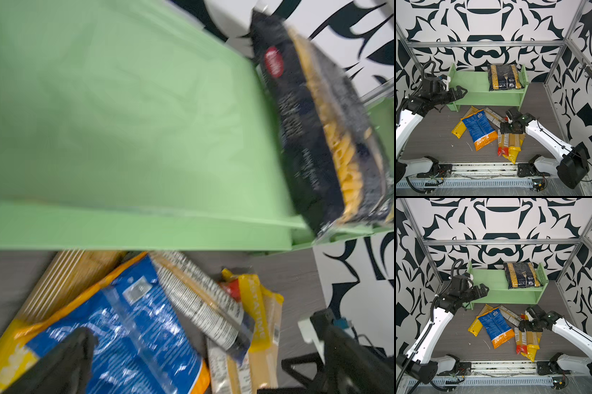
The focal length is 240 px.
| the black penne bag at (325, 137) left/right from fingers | right by 12.5 centimeters |
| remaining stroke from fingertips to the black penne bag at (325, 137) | 18.5 centimeters |
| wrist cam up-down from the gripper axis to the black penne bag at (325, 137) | up by 3.6 centimeters |
